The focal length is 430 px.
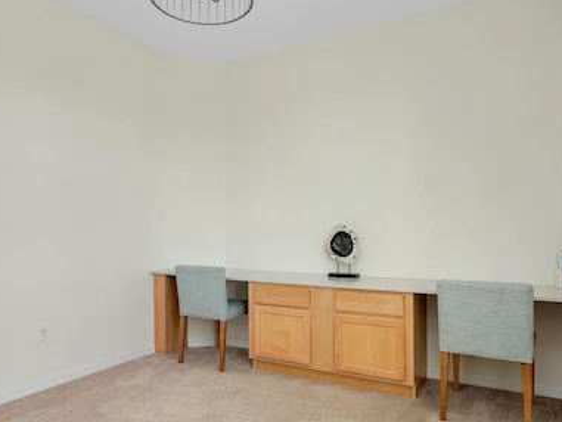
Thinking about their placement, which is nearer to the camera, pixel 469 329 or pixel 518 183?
pixel 469 329

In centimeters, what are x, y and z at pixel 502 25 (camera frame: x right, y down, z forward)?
(150, -125, 303)

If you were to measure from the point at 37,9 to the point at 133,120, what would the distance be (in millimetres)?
989

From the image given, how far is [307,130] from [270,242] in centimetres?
102

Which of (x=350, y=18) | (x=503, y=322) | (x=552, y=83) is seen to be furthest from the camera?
(x=350, y=18)

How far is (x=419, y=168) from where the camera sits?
3.24m

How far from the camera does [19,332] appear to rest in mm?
2819

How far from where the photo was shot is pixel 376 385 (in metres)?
2.84

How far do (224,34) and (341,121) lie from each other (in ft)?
3.87

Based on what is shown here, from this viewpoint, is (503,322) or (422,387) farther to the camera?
(422,387)

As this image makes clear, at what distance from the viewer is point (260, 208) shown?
3952 mm

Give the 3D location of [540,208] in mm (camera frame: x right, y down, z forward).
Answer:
(1688, -9, 2822)

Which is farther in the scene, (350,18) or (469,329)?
(350,18)

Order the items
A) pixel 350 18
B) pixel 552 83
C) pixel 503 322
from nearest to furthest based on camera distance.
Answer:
pixel 503 322, pixel 552 83, pixel 350 18

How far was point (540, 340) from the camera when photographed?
2793 mm

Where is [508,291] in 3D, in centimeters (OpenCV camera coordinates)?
(119, 42, 225)

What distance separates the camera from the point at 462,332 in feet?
7.83

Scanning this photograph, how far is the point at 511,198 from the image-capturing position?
2.92m

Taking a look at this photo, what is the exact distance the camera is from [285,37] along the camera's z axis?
3702mm

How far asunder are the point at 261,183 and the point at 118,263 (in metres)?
1.40

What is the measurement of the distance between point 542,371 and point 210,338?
106 inches

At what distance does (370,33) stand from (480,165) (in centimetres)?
136

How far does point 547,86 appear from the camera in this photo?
2859mm
